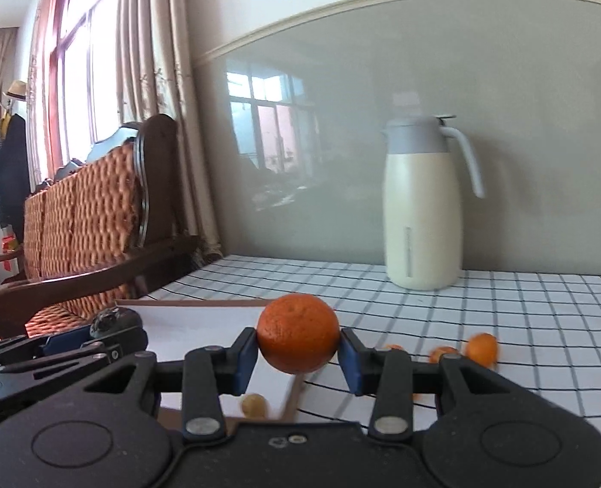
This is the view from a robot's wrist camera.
1. Looking at this photo, would you say pixel (246, 246) is nearer to the camera than the small yellow fruit at pixel (255, 404)?
[1] No
[2] Yes
1
2. What distance is the cream thermos jug at pixel (424, 209) from the camera at?
[1] 1.402 meters
[2] 0.790 meters
[3] 0.446 meters
[4] 2.487 meters
3
3. Estimate depth: pixel (256, 168).
[1] 0.749 meters
[2] 0.077 meters
[3] 0.351 meters
[4] 0.165 meters
1
4. What is the Euclidean distance between pixel (35, 224) and the cream thermos jug at pixel (424, 209)?
[1] 0.594 meters
[2] 3.123 meters
[3] 1.796 meters
[4] 1.033 meters
3
5. So how far away from us is pixel (35, 224) in this picture?
[1] 2.393 meters
[2] 0.360 meters
[3] 1.273 meters
[4] 0.677 meters
3
6. Would you say pixel (214, 412) is behind pixel (198, 41), depth-wise, from the camera's view?
[1] No
[2] Yes
1
